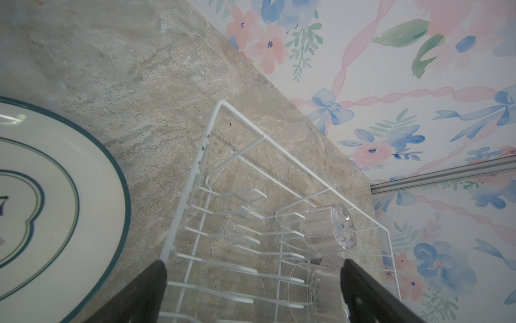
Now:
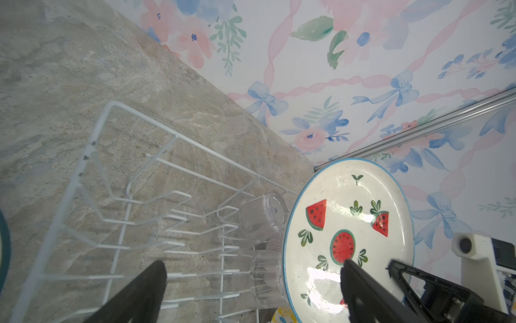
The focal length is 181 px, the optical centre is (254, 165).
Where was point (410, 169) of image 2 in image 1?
[508, 205]
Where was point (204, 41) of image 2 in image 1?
[279, 48]
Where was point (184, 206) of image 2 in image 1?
[248, 205]
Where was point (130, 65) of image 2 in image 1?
[215, 69]
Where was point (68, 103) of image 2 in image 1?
[170, 100]
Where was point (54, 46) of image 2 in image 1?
[165, 52]
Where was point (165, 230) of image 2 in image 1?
[233, 225]
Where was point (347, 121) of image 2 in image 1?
[422, 138]
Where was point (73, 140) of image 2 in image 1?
[171, 131]
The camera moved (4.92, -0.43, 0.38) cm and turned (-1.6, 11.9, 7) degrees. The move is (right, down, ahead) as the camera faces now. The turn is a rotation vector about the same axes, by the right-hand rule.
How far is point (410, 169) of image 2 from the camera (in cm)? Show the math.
Match in image 1: (508, 205)
Lens distortion: small
Corrected for the turn = (508, 205) rotated by (1.6, -11.9, -7) degrees = (422, 169)
Parallax in x = 422 - 410 = 12 px
Pixels from centre = 422 - 254 = 168 px
Depth = (focal length × move right - pixels from centre × move ahead) / parallax = (181 × 4.92 - 168 × 0.38) / 12 = (890.52 - 63.84) / 12 = 826.68 / 12 = 68.9 cm
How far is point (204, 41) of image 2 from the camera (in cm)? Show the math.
Match in image 1: (279, 48)
Lens distortion: small, but non-square pixels can throw off triangulation
Estimated depth ≈ 39.0 cm
